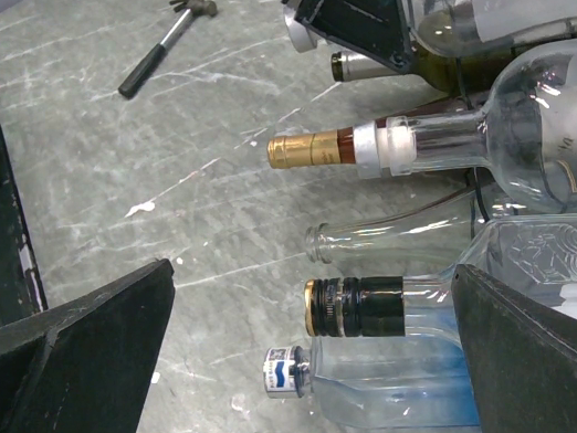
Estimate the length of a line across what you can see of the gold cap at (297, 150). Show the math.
Real size ≈ 6.1 cm
Endpoints: (267, 154), (338, 147)
Apparent size = √((338 − 267)² + (154 − 147)²) = 71 px
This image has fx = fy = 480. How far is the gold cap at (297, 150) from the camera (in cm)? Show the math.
Depth = focal length × real size / apparent size = 480 × 6.1 / 71 = 41.2 cm
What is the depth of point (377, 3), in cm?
29.7
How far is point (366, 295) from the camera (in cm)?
22.7
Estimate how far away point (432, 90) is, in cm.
48.7
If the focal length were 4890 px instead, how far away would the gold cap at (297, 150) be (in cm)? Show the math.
Depth = focal length × real size / apparent size = 4890 × 6.1 / 71 = 420.1 cm
